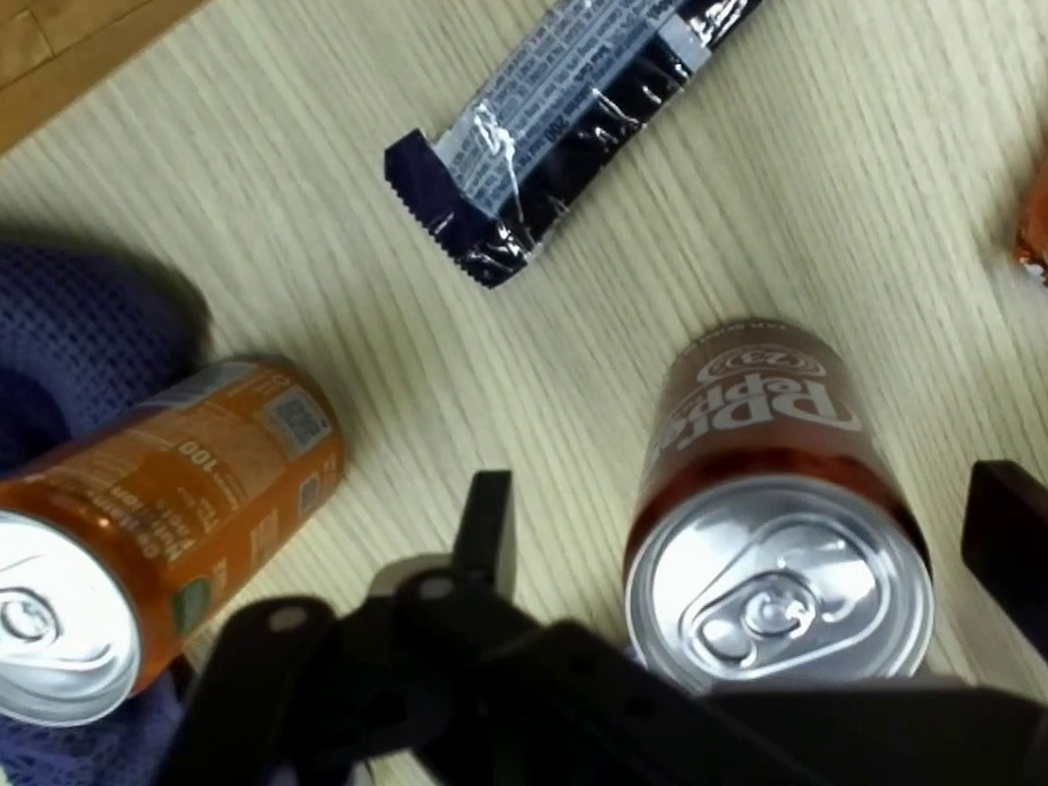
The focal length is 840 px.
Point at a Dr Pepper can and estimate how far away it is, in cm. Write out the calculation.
Location: (776, 495)
Endpoints: (636, 511), (902, 493)
Size in pixels = √((902 − 636)² + (511 − 493)²) = 267 px
Physical size ≈ 4.6 cm
Depth = focal length × physical size / size in pixels = 840 × 4.6 / 267 = 14.5 cm
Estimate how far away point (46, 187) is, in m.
0.256
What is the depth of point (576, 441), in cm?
25.7
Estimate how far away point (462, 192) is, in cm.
21.9
